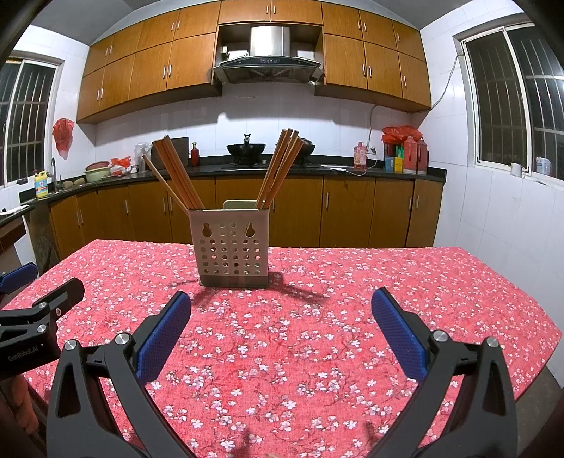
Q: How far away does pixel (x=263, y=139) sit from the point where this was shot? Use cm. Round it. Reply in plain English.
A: Around 191cm.
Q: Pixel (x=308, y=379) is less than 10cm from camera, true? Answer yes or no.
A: No
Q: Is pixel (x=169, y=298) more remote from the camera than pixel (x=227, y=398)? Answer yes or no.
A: Yes
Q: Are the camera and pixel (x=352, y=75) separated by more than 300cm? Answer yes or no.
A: No
